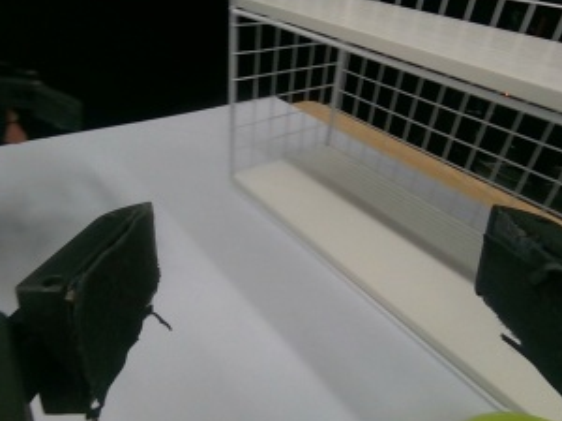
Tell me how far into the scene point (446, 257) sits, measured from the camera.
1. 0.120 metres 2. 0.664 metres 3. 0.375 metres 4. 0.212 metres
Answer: 3
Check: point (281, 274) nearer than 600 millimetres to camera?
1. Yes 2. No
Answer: 1
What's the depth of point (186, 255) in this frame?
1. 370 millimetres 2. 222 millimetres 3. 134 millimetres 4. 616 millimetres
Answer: 1
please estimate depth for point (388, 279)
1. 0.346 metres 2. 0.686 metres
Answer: 1
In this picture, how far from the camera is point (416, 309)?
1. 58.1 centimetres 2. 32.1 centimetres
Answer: 2
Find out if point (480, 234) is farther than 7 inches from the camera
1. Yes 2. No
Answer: 1
